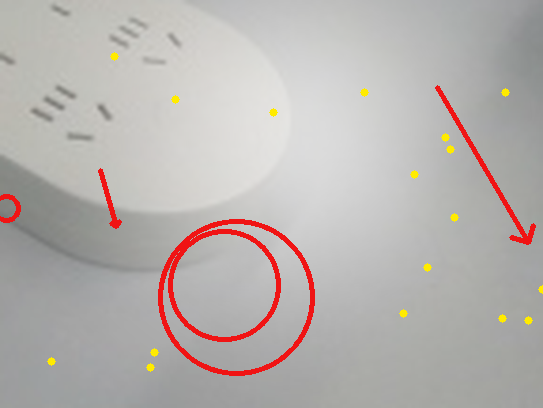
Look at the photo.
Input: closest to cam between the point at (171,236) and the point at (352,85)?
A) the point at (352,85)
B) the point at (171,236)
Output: B
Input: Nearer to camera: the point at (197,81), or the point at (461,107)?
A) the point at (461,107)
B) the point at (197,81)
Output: B
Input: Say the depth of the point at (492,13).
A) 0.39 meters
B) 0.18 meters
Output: A
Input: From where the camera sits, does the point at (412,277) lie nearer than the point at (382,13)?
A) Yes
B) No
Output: A
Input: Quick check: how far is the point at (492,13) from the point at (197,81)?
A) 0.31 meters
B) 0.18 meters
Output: B
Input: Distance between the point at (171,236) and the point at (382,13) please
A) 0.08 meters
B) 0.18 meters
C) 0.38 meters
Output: B
